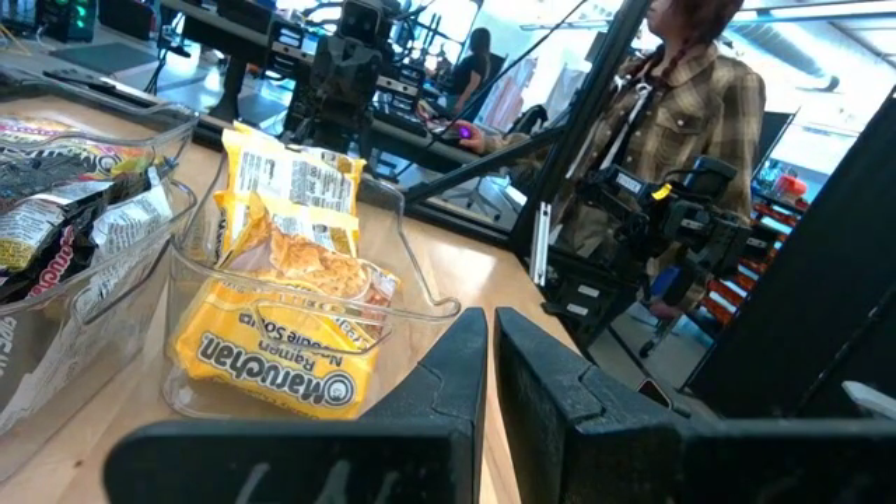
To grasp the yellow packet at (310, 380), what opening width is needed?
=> The true width of the yellow packet at (310, 380) is 0.061 meters.
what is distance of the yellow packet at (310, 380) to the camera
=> Measured from the camera, the yellow packet at (310, 380) is 0.271 meters away.
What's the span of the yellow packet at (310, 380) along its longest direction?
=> Along its longest axis, the yellow packet at (310, 380) measures 0.114 meters.
